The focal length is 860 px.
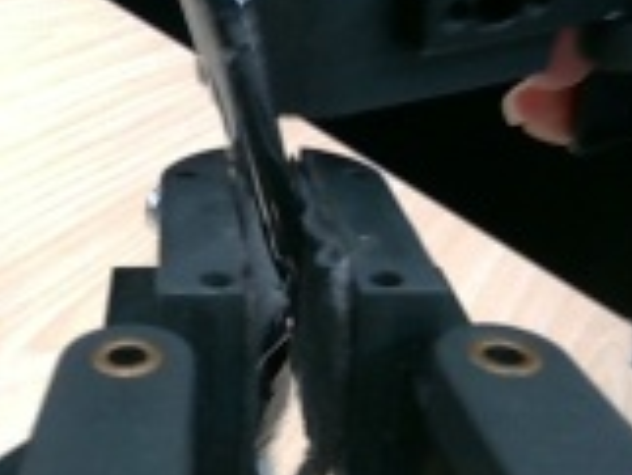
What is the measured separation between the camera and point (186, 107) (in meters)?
0.479

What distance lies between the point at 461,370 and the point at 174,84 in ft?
1.463

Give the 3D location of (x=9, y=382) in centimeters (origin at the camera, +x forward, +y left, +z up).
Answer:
(28.9, 10.6, -5.0)

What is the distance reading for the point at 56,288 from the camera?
33.2 centimetres

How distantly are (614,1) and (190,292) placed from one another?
0.184ft

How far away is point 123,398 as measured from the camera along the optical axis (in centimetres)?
6.4

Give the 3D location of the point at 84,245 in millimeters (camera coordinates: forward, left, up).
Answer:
(359, 100, -3)

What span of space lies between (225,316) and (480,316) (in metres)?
0.371

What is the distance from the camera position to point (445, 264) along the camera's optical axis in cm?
45.8

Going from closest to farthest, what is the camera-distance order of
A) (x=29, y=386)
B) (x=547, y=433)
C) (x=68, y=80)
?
(x=547, y=433) → (x=29, y=386) → (x=68, y=80)

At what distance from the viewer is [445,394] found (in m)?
0.071

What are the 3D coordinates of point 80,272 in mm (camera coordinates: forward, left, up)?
(344, 97, -15)

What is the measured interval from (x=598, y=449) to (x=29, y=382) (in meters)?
0.261

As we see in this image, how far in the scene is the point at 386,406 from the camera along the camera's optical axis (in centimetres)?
8.2

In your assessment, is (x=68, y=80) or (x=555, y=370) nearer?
(x=555, y=370)

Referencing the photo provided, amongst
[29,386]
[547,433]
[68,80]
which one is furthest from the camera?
[68,80]

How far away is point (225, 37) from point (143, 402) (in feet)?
0.130

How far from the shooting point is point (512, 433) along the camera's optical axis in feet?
0.211

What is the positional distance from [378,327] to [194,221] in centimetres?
2.2

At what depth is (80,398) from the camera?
6.4 centimetres

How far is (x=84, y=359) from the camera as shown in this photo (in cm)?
6.9

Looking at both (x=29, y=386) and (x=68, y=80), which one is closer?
(x=29, y=386)
